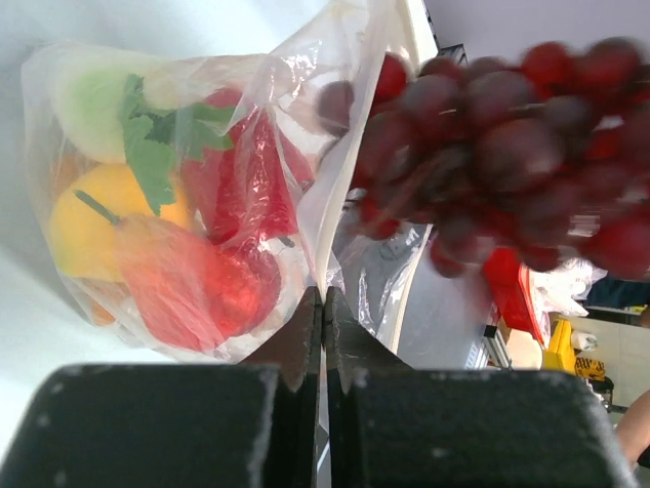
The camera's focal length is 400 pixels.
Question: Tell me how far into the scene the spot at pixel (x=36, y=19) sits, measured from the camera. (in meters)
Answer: Approximately 0.246m.

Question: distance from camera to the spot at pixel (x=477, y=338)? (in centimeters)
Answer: Approximately 86.0cm.

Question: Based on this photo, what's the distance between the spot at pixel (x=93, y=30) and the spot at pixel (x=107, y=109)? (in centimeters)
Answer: Approximately 12.8cm.

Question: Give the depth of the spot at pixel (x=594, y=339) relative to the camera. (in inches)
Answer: Approximately 168.7in.

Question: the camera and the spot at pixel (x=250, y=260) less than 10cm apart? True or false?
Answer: False.

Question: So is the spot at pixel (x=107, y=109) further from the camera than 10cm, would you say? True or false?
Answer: True.

